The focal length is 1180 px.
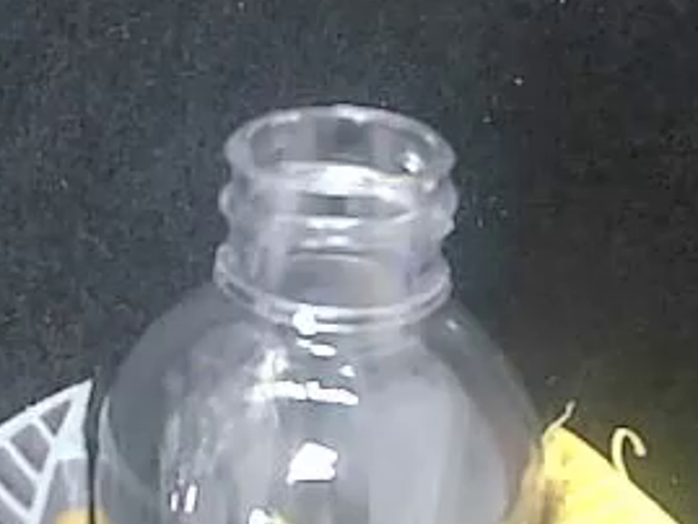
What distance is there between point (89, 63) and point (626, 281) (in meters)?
0.08

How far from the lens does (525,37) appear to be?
16.7cm

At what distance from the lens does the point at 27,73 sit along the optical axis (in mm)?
161

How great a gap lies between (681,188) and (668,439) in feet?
0.13

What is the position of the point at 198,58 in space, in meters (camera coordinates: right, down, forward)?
(-0.021, -0.028, 0.163)

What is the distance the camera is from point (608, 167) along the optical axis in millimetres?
173

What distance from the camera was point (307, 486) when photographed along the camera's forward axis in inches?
4.13

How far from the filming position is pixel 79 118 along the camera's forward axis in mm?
163

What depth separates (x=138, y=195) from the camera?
16.7cm

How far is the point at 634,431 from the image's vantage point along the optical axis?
183 mm

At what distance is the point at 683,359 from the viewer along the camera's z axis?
0.18 metres

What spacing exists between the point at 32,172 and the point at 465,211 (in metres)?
0.06

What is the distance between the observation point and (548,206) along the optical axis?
0.569 ft

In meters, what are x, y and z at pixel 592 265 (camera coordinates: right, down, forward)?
(0.035, 0.001, 0.176)

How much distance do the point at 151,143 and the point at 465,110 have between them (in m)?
0.04

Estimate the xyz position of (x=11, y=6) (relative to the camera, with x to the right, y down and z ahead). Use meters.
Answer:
(-0.046, -0.035, 0.159)
